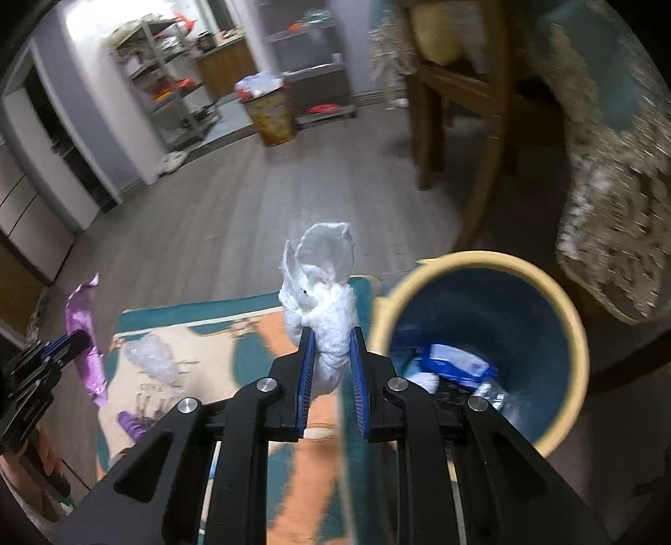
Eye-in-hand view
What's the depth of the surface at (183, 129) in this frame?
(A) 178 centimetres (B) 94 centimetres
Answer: (A)
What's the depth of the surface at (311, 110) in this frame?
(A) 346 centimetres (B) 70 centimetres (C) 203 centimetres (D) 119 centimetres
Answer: (D)
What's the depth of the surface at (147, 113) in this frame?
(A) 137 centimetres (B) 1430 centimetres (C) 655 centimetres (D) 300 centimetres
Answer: (A)
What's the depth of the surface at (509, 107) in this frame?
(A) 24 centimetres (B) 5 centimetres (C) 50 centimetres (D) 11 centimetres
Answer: (A)
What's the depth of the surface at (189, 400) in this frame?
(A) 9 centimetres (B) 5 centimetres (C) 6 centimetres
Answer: (C)
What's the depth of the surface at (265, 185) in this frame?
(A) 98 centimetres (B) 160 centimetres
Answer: (A)
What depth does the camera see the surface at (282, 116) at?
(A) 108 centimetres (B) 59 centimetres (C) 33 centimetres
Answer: (A)
